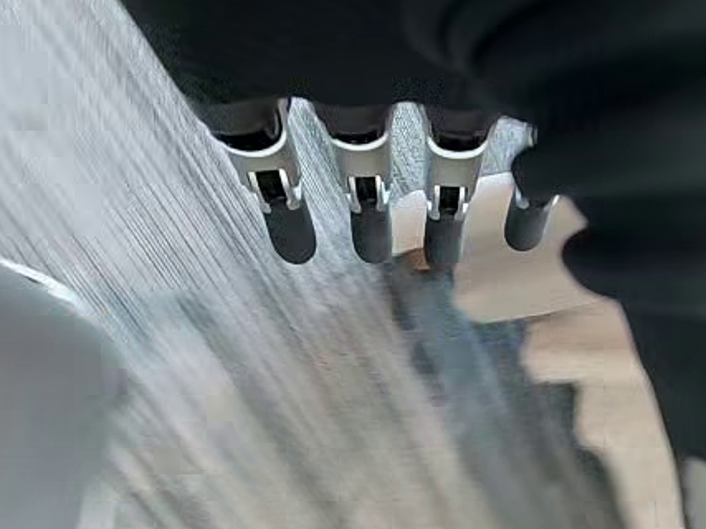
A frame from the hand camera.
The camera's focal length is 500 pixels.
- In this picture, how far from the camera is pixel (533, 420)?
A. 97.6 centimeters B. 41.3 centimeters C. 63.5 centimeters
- C. 63.5 centimeters
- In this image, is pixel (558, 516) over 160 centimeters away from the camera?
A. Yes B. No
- B. No
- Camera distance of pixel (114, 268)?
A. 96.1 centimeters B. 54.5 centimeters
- B. 54.5 centimeters
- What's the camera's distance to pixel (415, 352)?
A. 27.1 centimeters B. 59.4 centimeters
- B. 59.4 centimeters
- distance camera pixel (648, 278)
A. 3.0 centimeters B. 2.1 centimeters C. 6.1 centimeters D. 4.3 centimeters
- C. 6.1 centimeters
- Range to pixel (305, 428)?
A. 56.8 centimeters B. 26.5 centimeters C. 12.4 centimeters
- A. 56.8 centimeters
